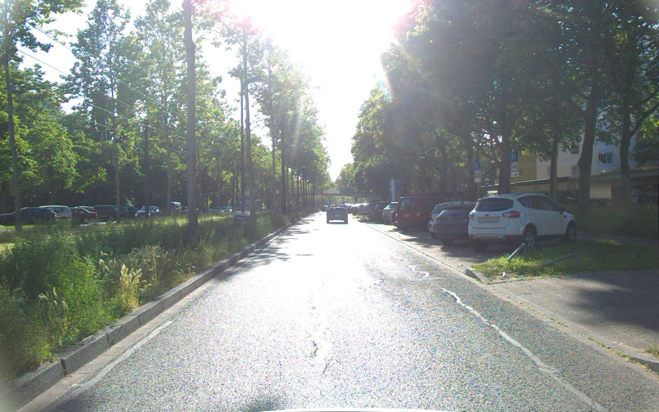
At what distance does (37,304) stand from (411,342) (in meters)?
3.97

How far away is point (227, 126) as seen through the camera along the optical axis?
76717 mm

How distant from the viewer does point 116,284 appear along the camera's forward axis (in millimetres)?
8127

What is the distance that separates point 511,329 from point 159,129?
2069 inches

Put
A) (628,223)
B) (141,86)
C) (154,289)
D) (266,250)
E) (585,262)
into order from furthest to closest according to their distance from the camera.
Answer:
1. (141,86)
2. (628,223)
3. (266,250)
4. (585,262)
5. (154,289)

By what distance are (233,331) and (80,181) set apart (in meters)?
71.4

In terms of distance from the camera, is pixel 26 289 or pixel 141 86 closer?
pixel 26 289

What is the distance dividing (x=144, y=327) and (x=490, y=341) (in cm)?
423

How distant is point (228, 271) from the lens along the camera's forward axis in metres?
12.6

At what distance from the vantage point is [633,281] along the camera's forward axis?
9788 millimetres

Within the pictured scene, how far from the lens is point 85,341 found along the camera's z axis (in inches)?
225

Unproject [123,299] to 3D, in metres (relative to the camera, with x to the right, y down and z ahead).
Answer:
(-2.74, 1.21, 7.20)

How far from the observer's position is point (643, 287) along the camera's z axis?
29.9 ft

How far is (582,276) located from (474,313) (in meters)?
3.92

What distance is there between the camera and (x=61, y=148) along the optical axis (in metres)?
52.5

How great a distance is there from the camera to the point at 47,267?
264 inches

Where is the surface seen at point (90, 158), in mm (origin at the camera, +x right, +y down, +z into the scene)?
(-29247, -5091, 66213)

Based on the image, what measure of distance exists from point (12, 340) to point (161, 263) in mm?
5369

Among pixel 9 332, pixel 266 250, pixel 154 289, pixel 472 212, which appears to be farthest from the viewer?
pixel 266 250

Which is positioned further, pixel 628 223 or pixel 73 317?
pixel 628 223

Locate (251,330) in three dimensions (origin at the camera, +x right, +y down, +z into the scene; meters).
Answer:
(-1.02, 1.49, 6.79)

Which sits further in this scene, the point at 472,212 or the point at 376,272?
the point at 472,212

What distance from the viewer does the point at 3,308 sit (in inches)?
202
